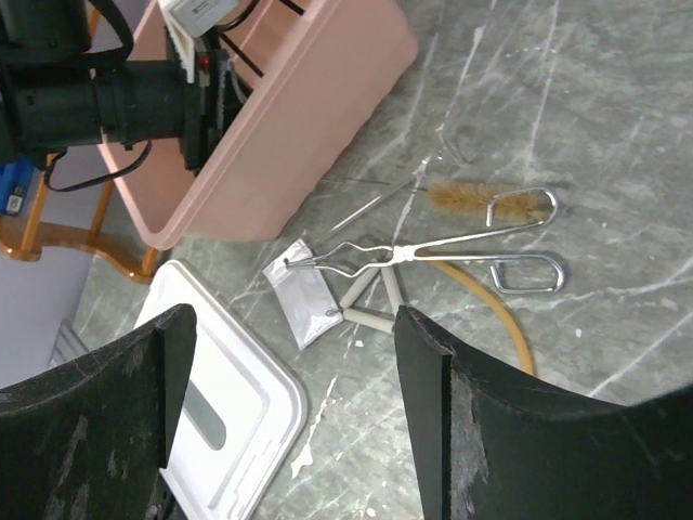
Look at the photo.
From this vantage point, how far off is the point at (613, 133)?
I'd estimate 13.1 inches.
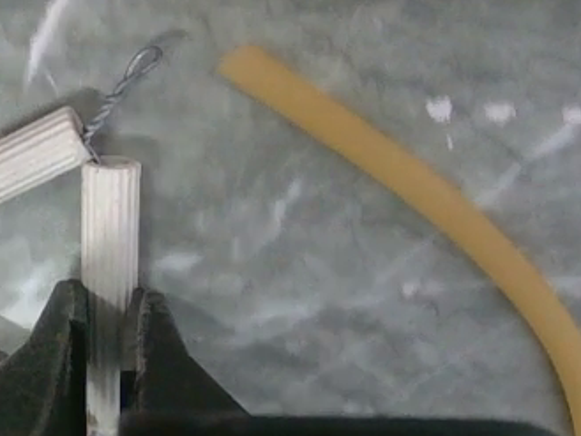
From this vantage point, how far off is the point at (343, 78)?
I'd estimate 5.5 inches.
